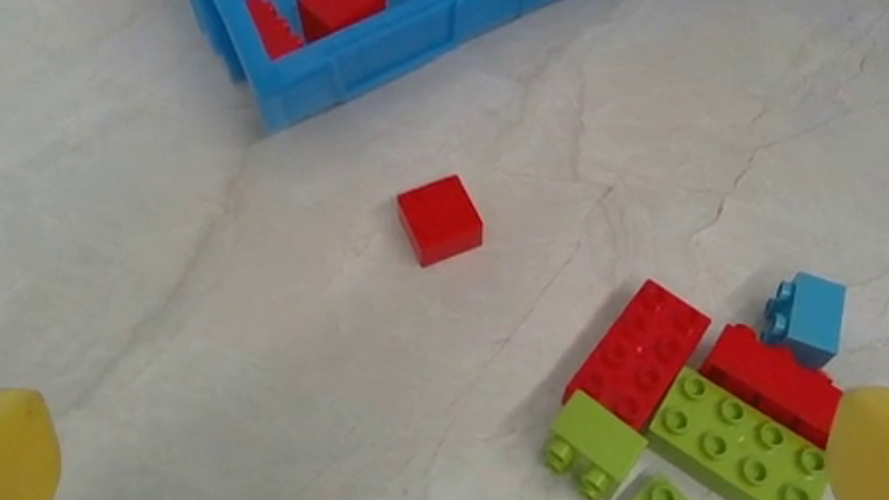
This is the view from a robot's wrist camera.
To be placed on the single red brick near <441, 220>, does the blue tray near <405, 56> have to go down or up in the frame?
Answer: down
Which horizontal direction in the frame should the gripper slide to line up with the blue tray near <405, 56>?
Answer: left
In the direction the gripper is pointing, would moving 60 centimeters take the fingertips beyond the blue tray near <405, 56>? Return a boolean.
Answer: true
